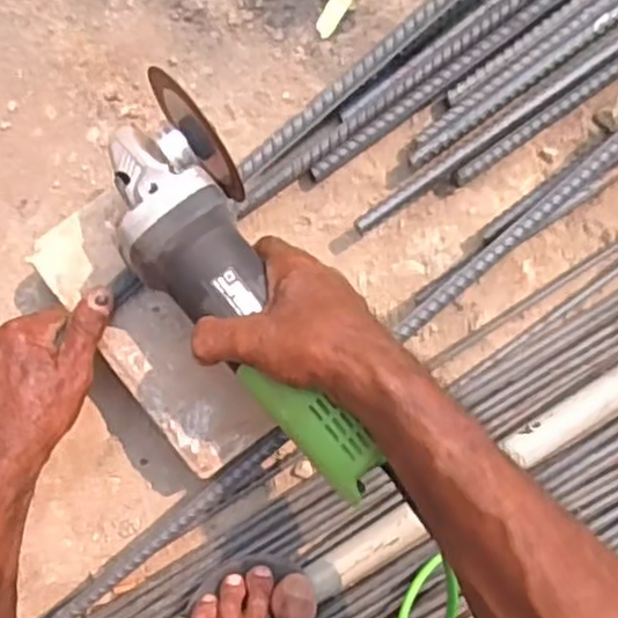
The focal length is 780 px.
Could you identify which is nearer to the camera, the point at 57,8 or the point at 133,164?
the point at 133,164

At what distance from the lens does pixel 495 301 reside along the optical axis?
647mm

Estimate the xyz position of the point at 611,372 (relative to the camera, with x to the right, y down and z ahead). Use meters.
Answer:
(0.238, 0.055, 0.622)

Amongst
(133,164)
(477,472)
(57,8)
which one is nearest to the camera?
(477,472)

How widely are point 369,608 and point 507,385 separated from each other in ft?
0.694

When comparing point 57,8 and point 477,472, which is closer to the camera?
point 477,472

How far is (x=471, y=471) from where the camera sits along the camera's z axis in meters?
0.366

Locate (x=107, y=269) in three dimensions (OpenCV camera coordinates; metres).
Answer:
(-0.146, -0.024, 0.567)

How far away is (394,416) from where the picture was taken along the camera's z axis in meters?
0.389

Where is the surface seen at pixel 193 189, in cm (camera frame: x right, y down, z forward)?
(-7.0, -6.7, 48.2)

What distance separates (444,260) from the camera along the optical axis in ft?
2.135

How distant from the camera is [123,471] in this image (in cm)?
62.0

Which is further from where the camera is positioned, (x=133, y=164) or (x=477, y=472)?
(x=133, y=164)

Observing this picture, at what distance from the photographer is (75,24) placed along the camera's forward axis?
2.163 ft

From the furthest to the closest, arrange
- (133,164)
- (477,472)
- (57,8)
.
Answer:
(57,8), (133,164), (477,472)

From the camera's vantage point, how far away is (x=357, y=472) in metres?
0.448

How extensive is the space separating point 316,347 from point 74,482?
0.994 ft

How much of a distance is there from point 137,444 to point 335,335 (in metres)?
0.281

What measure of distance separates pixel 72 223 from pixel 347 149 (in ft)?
0.733

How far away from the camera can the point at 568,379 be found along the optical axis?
24.90 inches

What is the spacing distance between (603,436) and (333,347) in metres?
0.313

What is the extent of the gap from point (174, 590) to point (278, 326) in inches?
11.50

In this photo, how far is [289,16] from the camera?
675 millimetres
